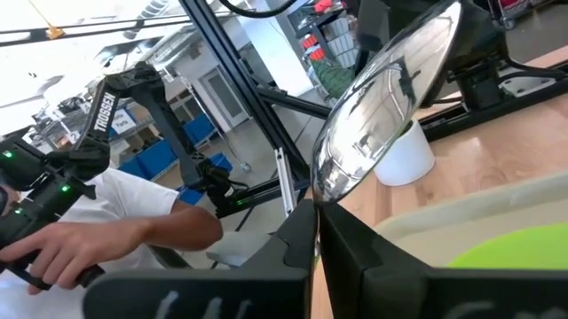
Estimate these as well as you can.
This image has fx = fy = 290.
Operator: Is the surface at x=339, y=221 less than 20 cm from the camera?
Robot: Yes
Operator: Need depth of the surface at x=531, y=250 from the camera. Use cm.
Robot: 23.5
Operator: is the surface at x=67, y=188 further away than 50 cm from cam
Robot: No
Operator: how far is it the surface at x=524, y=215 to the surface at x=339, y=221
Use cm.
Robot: 29.4
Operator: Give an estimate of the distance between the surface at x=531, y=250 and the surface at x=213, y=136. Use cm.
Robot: 404.7
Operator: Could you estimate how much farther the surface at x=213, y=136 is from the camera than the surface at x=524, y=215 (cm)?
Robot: 379.3
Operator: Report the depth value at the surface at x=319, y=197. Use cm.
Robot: 8.8
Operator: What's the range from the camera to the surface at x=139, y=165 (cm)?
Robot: 299.6
